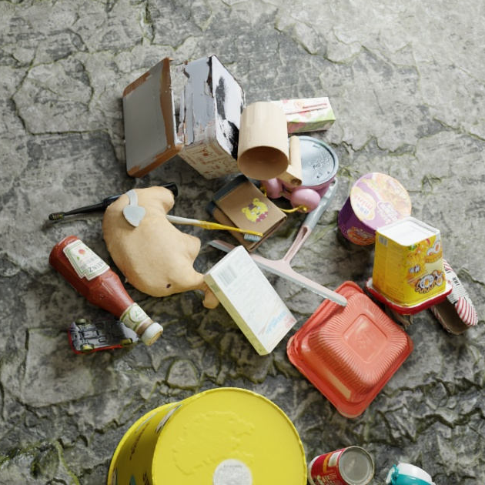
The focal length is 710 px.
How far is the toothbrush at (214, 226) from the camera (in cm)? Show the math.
Edge pixels: (165, 217), (261, 238)
Real size parallel to the image plane ≈ 15.9 cm
Size in pixels = sqrt((261 - 165)^2 + (238 - 217)^2) = 98 px
Distance = focal length * real size / size in pixels = 710 * 15.9 / 98 = 115.2 cm
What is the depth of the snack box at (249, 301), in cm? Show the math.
Edge pixels: (220, 259), (280, 341)
Real size parallel to the image plane ≈ 16.0 cm
Size in pixels = sqrt((280 - 220)^2 + (341 - 259)^2) = 102 px
Distance = focal length * real size / size in pixels = 710 * 16.0 / 102 = 111.4 cm
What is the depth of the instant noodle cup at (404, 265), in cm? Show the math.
Edge pixels: (408, 216), (408, 314)
Real size parallel to the image plane ≈ 15.9 cm
Size in pixels = 314 - 216 = 98 px
Distance = focal length * real size / size in pixels = 710 * 15.9 / 98 = 115.2 cm
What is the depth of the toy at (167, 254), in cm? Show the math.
Edge pixels: (140, 188), (211, 308)
Real size parallel to the image plane ≈ 21.8 cm
Size in pixels = sqrt((211 - 140)^2 + (308 - 188)^2) = 139 px
Distance = focal length * real size / size in pixels = 710 * 21.8 / 139 = 111.4 cm
